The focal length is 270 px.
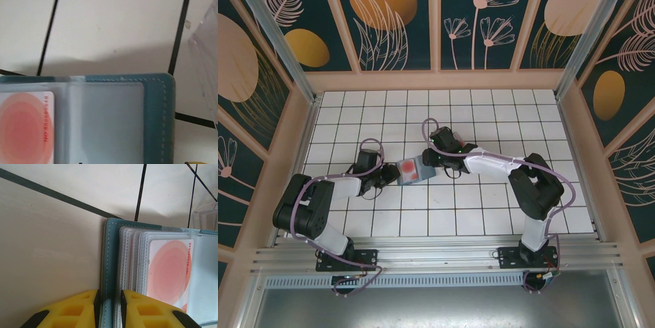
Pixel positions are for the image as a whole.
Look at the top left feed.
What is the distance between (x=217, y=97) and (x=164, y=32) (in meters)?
0.052

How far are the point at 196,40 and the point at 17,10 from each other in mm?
148

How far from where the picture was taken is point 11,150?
0.175 m

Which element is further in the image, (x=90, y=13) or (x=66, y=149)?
(x=90, y=13)

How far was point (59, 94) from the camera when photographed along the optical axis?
0.164 metres

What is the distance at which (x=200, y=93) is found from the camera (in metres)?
0.153

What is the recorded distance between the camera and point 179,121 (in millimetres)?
157

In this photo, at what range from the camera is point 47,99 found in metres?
0.164

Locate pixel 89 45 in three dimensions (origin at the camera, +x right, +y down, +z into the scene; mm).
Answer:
(-14, -25, 189)

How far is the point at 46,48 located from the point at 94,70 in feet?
0.152

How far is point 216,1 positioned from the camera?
0.155m

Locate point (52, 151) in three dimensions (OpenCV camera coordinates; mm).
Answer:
(-33, 41, 159)

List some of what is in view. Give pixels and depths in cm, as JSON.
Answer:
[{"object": "red card", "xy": [23, 130], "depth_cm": 17.1}]

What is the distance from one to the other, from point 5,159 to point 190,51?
0.137m

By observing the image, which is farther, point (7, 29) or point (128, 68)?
point (7, 29)

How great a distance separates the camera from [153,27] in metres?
0.170

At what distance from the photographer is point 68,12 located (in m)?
0.201
